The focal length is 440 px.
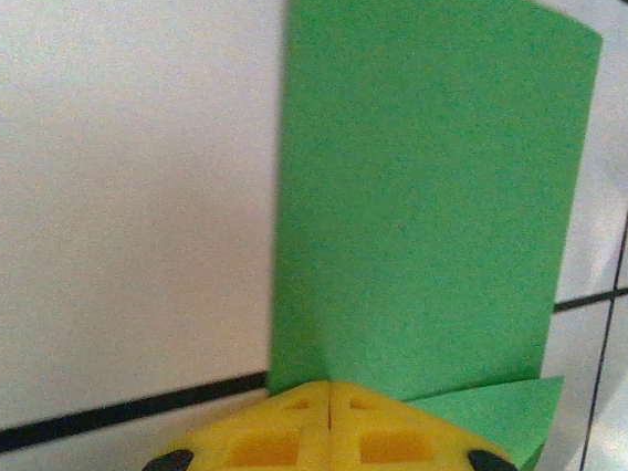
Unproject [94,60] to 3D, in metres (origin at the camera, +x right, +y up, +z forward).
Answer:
(-0.030, 0.024, 0.061)

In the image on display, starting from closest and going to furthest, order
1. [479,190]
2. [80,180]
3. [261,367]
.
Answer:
1. [80,180]
2. [261,367]
3. [479,190]

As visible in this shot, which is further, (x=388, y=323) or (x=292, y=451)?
(x=388, y=323)

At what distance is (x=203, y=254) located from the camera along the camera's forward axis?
0.074 meters

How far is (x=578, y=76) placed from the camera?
0.423ft

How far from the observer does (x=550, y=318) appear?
14.4cm

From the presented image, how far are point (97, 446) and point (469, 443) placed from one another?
5.8cm

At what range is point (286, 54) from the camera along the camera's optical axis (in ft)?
0.251

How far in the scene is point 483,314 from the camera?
0.400 feet

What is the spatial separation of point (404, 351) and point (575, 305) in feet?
0.278

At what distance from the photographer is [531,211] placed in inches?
4.99

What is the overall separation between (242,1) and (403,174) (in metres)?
0.047

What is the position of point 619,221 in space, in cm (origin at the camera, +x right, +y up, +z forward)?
(11.4, 0.5, 16.1)

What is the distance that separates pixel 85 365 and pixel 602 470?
227 mm

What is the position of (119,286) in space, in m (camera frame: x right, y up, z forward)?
(-0.030, -0.008, 0.067)

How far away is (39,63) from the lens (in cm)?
5.7

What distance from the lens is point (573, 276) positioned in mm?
148

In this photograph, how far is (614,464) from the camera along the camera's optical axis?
202 mm

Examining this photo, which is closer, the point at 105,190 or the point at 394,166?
the point at 105,190

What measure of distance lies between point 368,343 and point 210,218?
1.87 inches

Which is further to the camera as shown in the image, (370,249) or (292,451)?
(370,249)

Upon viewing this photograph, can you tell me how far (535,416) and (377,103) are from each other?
0.118 metres

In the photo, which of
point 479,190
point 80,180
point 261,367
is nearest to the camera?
point 80,180
